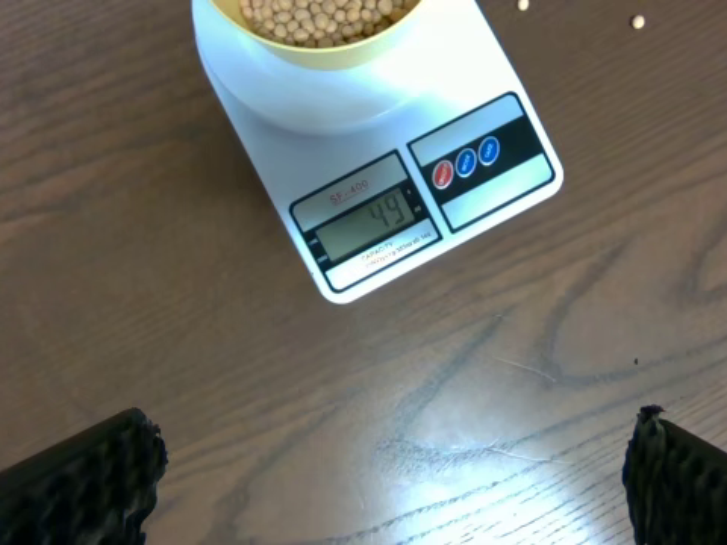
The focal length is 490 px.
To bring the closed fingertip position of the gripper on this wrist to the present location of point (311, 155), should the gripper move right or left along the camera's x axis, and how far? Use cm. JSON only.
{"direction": "left", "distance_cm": 3.4}

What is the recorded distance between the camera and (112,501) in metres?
0.09

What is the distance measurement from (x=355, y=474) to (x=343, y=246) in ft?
0.42

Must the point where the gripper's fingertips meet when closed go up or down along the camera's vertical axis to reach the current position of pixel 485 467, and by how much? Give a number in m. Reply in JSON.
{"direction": "down", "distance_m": 0.077}

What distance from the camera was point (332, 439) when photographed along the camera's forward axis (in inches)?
11.09

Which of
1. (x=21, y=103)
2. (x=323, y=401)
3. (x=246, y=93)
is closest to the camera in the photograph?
(x=246, y=93)

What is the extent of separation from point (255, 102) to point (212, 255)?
0.09 metres

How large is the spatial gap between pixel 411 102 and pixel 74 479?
0.23 meters

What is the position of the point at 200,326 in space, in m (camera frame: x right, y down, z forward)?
(-0.093, 0.031, 0.291)

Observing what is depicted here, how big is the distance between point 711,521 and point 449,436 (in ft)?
0.70

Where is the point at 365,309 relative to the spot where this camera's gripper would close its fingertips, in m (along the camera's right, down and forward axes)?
(-0.004, -0.012, 0.190)

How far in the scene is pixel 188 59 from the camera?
0.30 metres

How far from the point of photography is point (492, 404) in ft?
0.91

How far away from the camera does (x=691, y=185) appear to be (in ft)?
0.91

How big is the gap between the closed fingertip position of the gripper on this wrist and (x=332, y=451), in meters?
0.20

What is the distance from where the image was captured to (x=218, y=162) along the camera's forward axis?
297 mm

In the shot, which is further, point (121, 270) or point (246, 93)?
point (121, 270)

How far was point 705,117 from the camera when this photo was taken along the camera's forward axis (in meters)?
0.28

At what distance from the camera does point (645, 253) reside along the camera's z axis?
27.6 centimetres

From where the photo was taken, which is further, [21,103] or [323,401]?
[21,103]

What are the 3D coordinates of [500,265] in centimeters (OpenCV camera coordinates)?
(8.0, -0.4, 28.2)

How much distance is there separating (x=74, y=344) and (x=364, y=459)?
180 millimetres

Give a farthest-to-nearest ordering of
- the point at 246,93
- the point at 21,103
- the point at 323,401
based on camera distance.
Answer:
the point at 21,103, the point at 323,401, the point at 246,93

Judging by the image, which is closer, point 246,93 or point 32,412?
point 246,93

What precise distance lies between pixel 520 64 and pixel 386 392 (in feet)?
0.69

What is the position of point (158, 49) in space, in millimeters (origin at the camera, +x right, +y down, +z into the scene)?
(-123, -135, 304)

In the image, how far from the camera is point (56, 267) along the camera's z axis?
0.982ft
